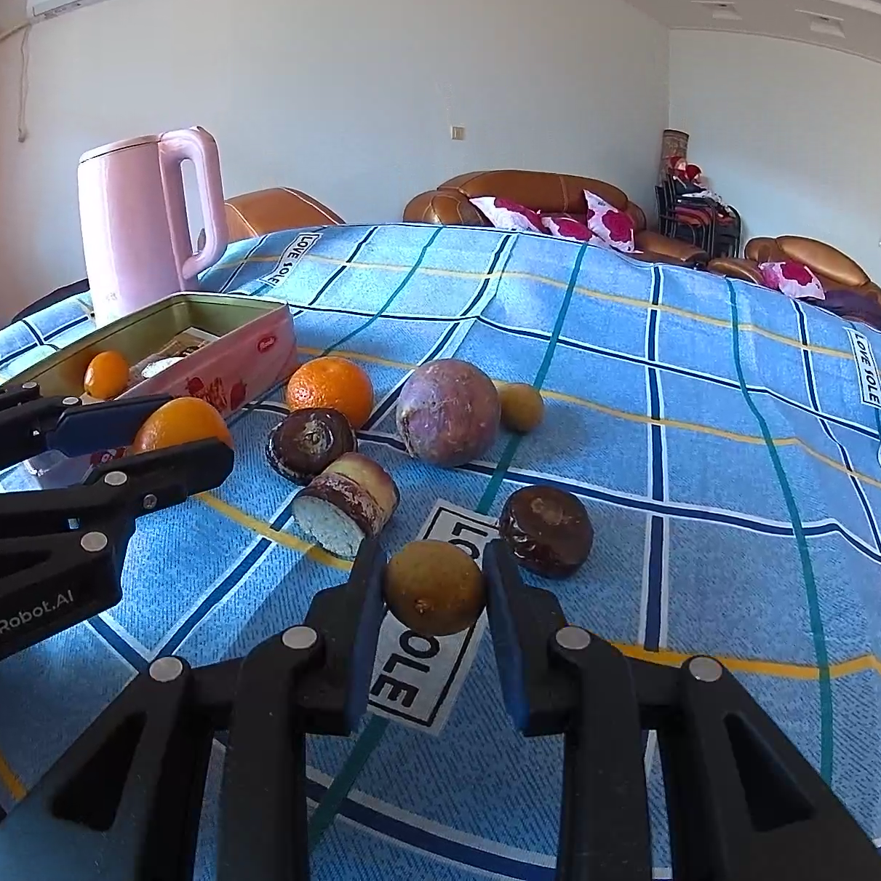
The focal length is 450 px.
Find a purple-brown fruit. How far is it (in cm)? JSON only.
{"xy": [447, 406], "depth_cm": 19.0}
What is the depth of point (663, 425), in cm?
24.1
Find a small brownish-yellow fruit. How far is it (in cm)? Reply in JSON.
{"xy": [434, 590], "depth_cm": 10.0}
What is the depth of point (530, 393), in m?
0.23
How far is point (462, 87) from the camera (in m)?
2.19
